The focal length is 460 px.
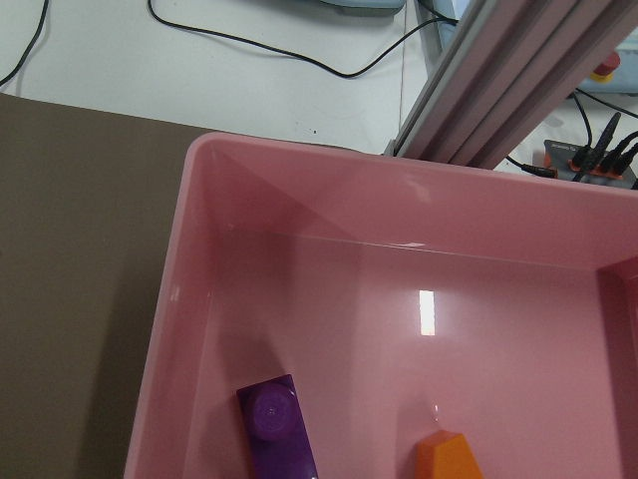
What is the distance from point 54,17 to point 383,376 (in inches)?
19.60

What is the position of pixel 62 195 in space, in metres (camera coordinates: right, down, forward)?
(-0.174, -0.032, 0.314)

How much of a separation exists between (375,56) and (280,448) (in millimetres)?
439

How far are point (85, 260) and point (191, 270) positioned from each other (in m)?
0.11

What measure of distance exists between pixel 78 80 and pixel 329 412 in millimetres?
410

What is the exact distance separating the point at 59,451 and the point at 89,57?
39.1cm

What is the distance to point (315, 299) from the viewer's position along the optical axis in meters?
0.31

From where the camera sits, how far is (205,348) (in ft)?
0.95

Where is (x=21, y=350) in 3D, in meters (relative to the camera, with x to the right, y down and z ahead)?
(-0.178, 0.065, 0.276)

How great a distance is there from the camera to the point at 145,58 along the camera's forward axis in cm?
48.8

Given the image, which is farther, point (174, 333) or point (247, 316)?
point (247, 316)

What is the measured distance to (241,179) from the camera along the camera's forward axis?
0.26 metres

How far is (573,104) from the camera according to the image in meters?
0.54

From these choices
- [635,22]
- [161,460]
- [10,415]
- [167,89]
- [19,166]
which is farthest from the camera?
[167,89]

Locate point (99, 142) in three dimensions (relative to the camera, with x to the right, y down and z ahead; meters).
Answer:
(-0.158, -0.072, 0.332)

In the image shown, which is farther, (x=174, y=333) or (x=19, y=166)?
(x=19, y=166)

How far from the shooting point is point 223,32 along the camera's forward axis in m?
0.51

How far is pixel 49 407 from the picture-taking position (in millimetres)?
268

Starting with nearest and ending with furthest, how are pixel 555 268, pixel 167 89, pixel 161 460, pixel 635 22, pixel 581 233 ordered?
pixel 635 22, pixel 161 460, pixel 581 233, pixel 555 268, pixel 167 89

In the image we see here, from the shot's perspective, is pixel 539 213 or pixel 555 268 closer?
pixel 539 213

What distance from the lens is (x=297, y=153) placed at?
23.6 cm

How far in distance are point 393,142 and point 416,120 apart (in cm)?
5.1

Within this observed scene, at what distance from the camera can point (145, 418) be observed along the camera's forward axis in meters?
0.18
